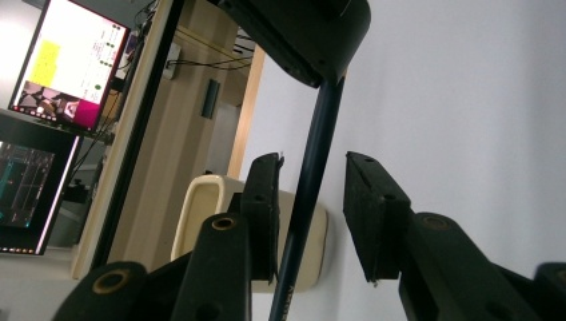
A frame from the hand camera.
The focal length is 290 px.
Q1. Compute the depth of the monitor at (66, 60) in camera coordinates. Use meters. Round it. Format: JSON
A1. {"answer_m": 1.4}

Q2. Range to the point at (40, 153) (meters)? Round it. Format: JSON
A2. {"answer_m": 1.4}

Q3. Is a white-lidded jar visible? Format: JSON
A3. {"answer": false}

